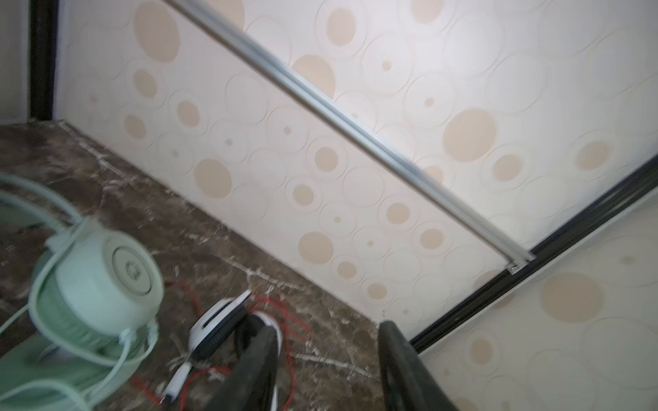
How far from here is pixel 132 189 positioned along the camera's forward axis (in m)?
0.565

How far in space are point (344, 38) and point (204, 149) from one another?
0.413 meters

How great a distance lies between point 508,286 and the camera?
1.931 feet

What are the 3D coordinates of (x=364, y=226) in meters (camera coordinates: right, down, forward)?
(0.097, 0.060, 0.623)

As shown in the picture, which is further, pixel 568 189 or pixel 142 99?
pixel 142 99

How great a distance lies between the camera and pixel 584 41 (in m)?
0.416

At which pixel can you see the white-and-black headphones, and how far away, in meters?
(220, 324), 0.370 meters

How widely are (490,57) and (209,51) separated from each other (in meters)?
0.572

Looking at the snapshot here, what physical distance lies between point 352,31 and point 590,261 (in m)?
0.657

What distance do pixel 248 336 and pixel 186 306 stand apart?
0.144 meters

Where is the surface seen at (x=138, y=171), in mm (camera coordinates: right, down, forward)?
(-507, -79, 616)

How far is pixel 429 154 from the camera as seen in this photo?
0.525 m

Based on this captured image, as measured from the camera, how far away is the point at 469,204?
1.830 feet

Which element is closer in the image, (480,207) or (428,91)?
(428,91)

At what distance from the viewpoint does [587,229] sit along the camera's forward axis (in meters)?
0.508

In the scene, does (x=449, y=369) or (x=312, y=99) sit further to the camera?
(x=449, y=369)

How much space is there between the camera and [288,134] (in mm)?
551

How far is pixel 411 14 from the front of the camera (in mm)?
429
